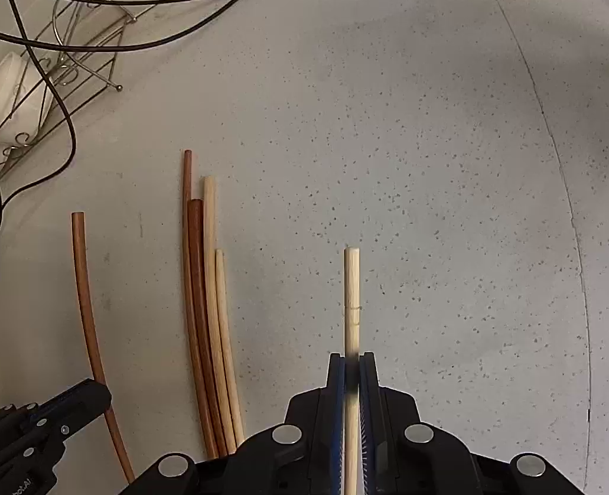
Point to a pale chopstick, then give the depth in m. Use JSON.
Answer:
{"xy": [352, 292], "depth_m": 0.118}

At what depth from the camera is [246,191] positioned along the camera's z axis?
0.202m

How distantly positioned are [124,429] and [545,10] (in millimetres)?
401

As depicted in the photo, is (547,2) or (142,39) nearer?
(547,2)

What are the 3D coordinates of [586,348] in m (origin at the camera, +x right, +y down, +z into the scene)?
(0.130, 0.045, 0.126)

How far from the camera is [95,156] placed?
26.6cm

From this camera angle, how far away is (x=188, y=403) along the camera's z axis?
0.657 feet

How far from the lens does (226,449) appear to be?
0.603ft

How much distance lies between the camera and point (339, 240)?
17.8 cm

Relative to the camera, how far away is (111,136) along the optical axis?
0.859 ft

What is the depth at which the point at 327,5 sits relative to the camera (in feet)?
0.663

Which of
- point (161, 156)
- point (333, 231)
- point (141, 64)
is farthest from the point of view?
point (141, 64)

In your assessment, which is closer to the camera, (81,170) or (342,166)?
(342,166)

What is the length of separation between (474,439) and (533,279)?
0.266 ft

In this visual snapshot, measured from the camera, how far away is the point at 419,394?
0.503 feet

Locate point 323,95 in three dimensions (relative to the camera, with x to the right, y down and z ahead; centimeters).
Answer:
(0.9, -8.6, 19.2)

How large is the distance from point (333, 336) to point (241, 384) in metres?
0.061

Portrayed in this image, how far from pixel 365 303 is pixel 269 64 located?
15.8 centimetres
